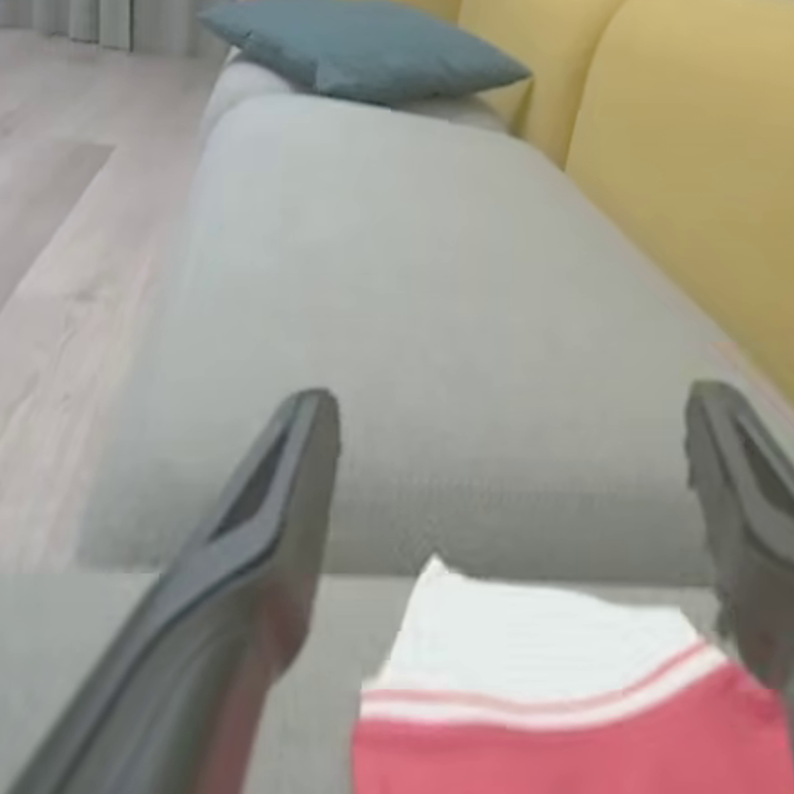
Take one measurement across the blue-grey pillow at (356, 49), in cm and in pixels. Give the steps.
Real size ≈ 58.4 cm
Edge pixels: (217, 35), (523, 66)
Size in the image = sqrt((523 - 217)^2 + (66 - 35)^2) = 308 px
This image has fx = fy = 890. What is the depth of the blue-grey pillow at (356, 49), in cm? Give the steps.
Distance = focal length * real size / size in the image = 890 * 58.4 / 308 = 168.8 cm
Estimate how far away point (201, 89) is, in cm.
294.1
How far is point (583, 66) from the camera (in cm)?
159.8
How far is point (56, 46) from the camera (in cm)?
308.1
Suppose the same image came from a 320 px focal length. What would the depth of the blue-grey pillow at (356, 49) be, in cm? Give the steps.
Distance = focal length * real size / size in the image = 320 * 58.4 / 308 = 60.7 cm
